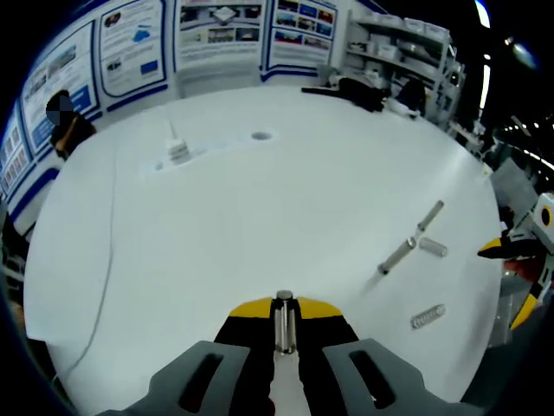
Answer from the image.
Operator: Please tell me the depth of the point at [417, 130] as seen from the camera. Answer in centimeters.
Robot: 65.5 cm
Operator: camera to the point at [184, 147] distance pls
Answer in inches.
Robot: 10.4 in
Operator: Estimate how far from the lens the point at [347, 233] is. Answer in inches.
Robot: 8.4 in
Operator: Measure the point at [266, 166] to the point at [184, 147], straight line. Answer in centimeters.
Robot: 14.4 cm
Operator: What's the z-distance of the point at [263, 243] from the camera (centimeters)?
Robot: 19.6 cm
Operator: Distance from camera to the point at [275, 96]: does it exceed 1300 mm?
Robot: nope
